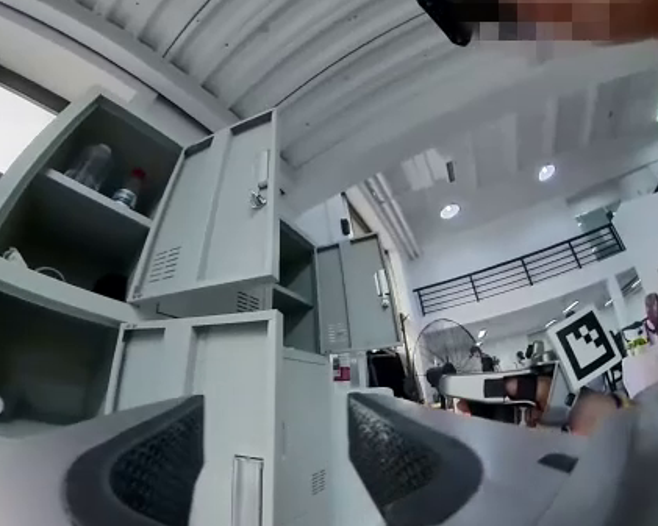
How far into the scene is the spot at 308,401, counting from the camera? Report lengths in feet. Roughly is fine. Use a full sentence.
The depth of the spot at 308,401 is 2 ft.
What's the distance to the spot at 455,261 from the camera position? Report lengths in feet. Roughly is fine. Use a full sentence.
The estimated depth of the spot at 455,261 from the camera is 22 ft.
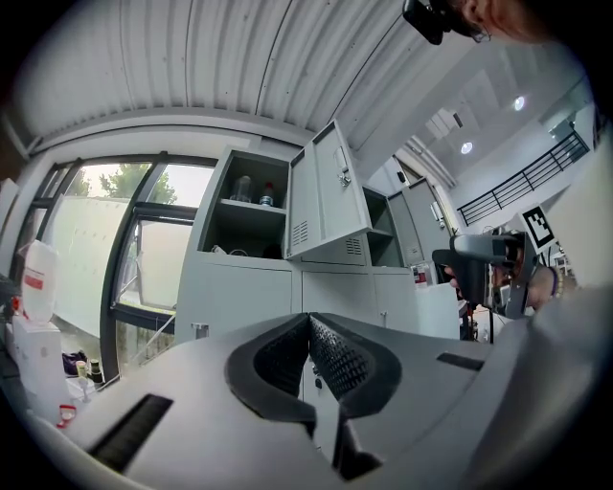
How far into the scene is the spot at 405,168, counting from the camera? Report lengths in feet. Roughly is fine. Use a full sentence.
The depth of the spot at 405,168 is 12 ft.
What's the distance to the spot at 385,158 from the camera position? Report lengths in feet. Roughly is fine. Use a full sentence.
The estimated depth of the spot at 385,158 from the camera is 5 ft.
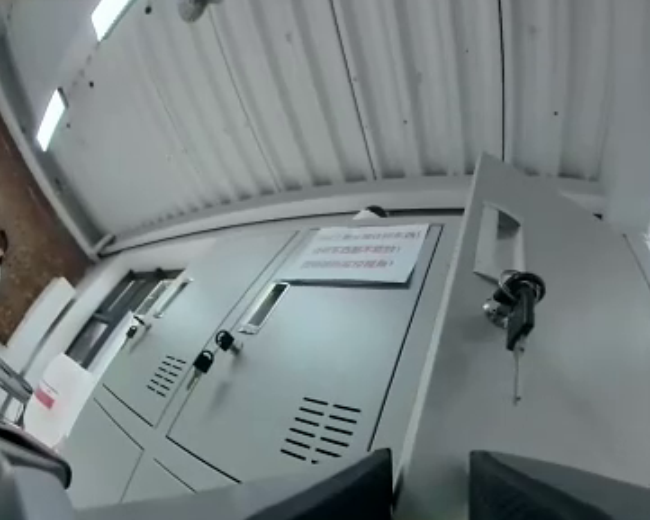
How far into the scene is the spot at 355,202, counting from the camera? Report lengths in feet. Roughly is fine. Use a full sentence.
The depth of the spot at 355,202 is 5 ft.
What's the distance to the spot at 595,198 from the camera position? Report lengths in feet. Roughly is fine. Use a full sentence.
The estimated depth of the spot at 595,198 from the camera is 3 ft.
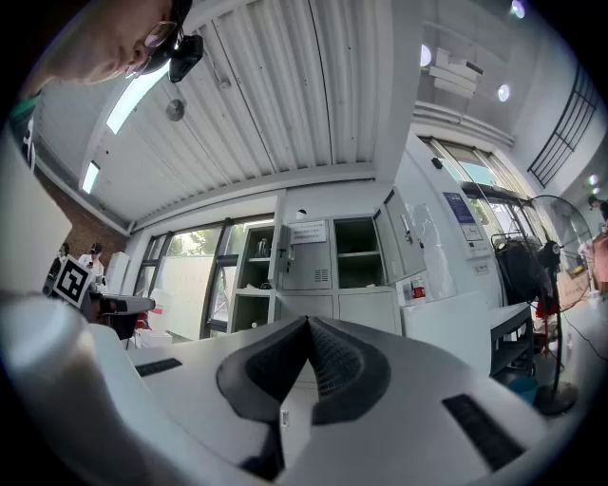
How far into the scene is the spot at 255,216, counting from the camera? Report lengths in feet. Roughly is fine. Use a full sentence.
The depth of the spot at 255,216 is 7 ft.
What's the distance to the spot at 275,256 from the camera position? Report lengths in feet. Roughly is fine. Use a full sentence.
The estimated depth of the spot at 275,256 from the camera is 2 ft.
